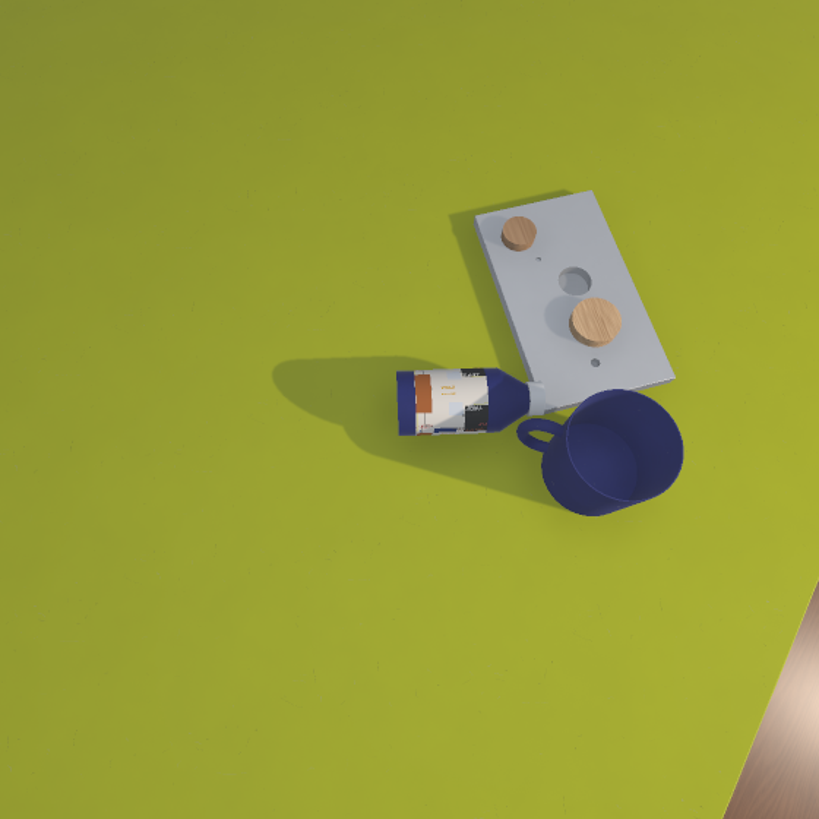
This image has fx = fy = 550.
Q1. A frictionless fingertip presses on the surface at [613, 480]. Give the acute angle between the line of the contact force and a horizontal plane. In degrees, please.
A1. 90

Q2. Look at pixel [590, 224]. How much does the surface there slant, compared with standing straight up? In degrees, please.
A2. 90

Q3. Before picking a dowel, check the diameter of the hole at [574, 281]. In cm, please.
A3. 3

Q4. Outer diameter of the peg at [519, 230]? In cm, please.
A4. 3

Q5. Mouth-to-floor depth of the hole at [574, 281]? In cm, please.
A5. 1

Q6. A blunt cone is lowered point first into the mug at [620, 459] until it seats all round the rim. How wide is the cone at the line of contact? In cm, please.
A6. 8

